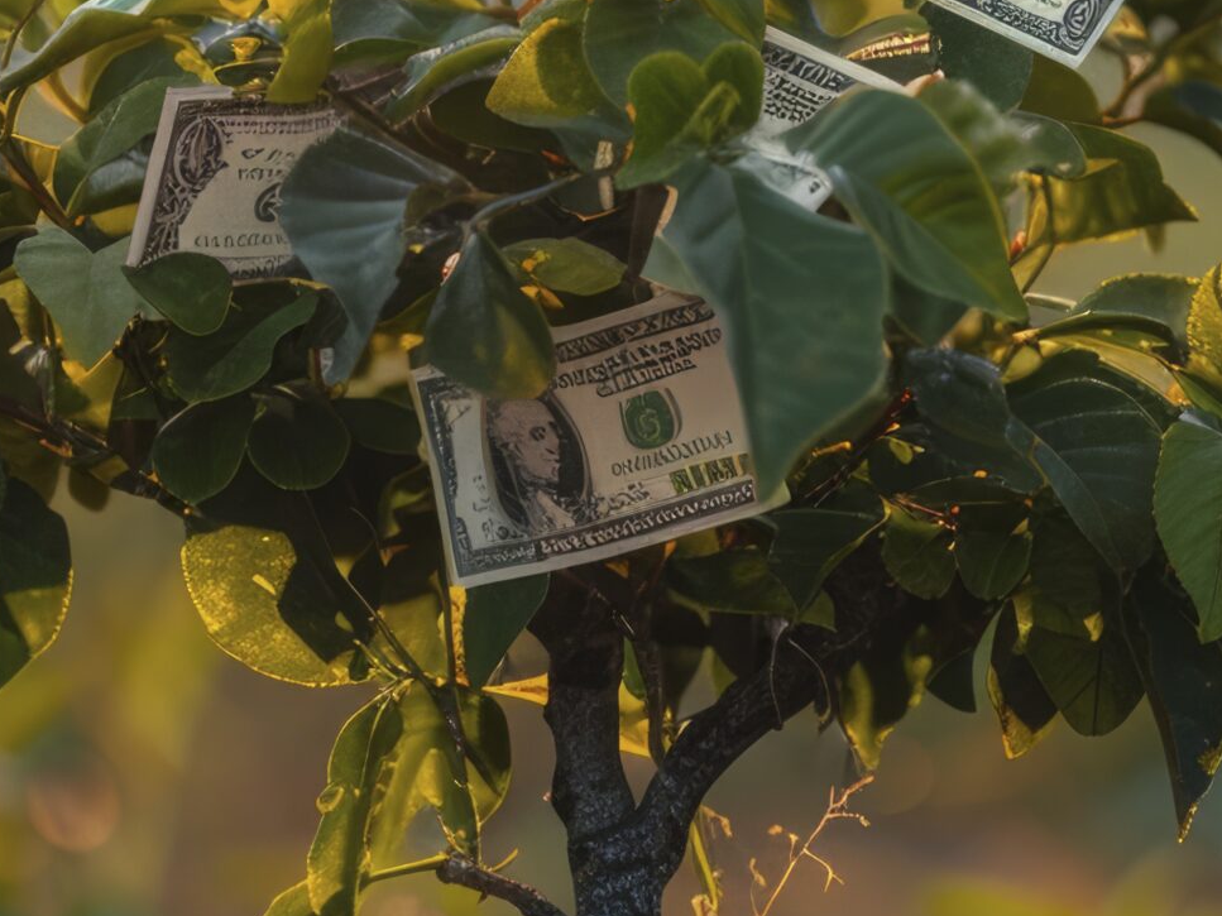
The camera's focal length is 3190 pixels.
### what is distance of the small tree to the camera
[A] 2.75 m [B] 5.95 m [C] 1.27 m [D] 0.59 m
[C]

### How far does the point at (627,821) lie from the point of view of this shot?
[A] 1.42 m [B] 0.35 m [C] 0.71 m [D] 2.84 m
[A]

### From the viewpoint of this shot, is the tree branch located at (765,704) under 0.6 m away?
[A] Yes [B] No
[B]

